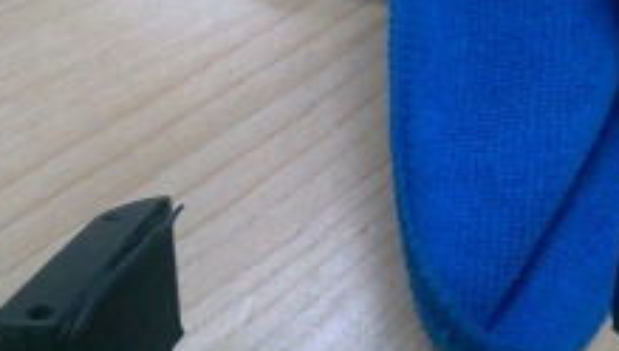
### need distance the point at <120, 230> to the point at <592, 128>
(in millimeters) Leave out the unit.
104

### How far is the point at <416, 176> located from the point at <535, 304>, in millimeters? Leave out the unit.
37

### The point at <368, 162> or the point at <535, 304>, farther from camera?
point at <368, 162>

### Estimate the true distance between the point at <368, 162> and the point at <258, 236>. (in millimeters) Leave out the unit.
34

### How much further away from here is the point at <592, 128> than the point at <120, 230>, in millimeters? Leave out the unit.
50

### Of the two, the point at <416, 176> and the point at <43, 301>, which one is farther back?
point at <416, 176>

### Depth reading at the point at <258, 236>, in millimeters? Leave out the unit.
144

